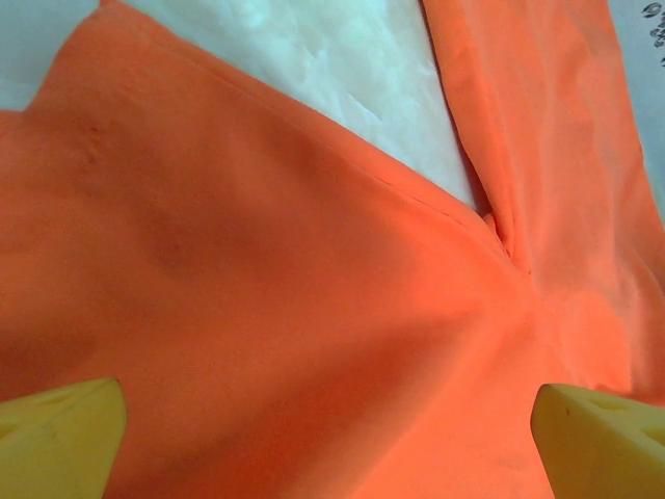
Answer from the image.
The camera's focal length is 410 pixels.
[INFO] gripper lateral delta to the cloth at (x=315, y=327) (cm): 0.5 to the left
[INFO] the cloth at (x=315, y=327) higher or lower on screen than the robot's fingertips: higher
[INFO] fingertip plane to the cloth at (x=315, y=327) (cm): 5.5
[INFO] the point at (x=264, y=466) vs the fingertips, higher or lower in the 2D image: lower
